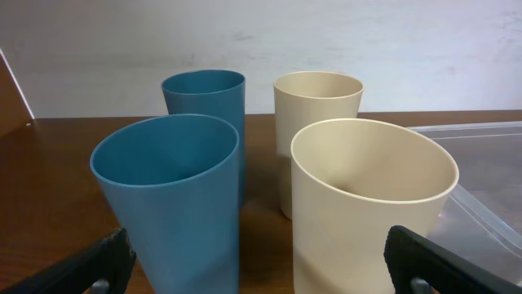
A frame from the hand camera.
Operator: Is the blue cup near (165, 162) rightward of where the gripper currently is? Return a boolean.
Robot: false
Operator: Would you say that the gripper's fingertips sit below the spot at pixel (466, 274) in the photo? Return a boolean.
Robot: False.
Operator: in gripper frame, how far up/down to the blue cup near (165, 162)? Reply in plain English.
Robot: In the gripper's frame, the vertical correction needed to align with the blue cup near (165, 162) is 3.0 centimetres down.
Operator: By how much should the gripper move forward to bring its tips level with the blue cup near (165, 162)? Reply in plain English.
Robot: Moving straight along its axis, the tool tip reaches the level of the blue cup near (165, 162) after 11.2 centimetres.
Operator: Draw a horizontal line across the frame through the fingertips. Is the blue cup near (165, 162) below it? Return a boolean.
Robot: False.
